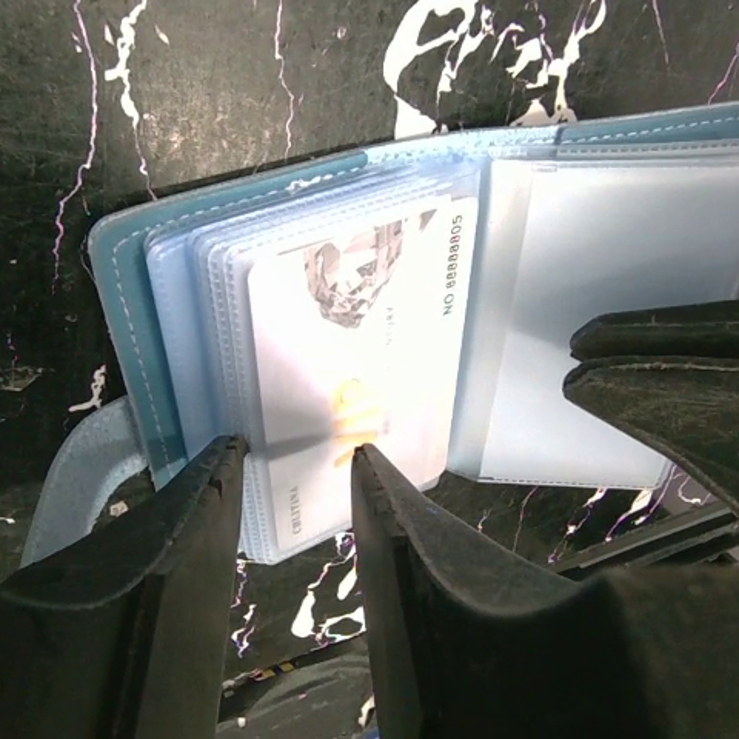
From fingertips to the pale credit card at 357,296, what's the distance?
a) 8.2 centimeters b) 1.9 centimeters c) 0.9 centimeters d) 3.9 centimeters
d

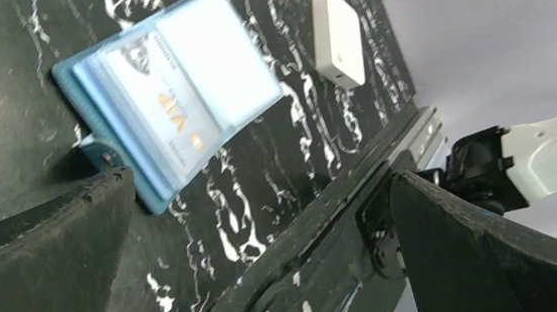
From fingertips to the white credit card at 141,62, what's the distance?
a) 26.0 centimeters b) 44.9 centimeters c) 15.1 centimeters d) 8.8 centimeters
c

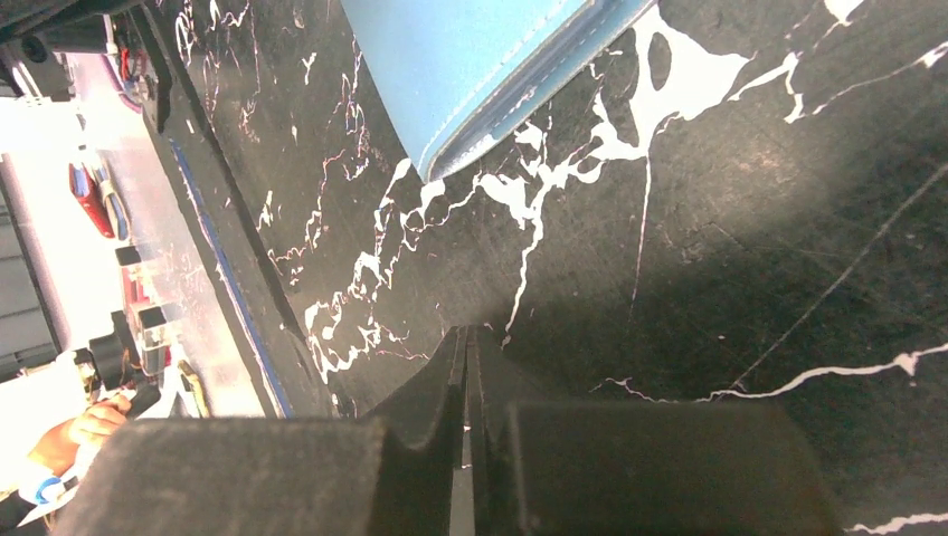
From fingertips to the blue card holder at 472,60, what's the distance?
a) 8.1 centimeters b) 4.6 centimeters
a

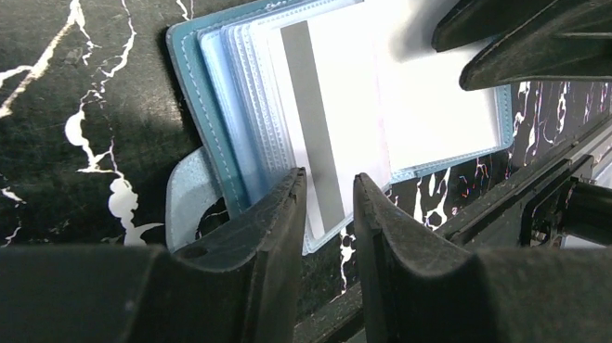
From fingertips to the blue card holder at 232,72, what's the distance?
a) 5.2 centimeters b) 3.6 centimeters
a

